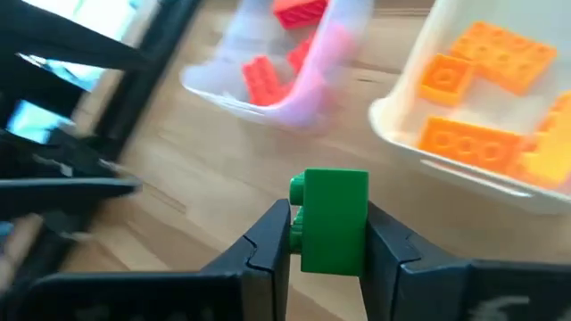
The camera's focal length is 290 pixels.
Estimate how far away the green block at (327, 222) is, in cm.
8.3
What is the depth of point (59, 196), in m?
0.16
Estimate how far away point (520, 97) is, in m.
0.23
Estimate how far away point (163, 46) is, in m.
0.46
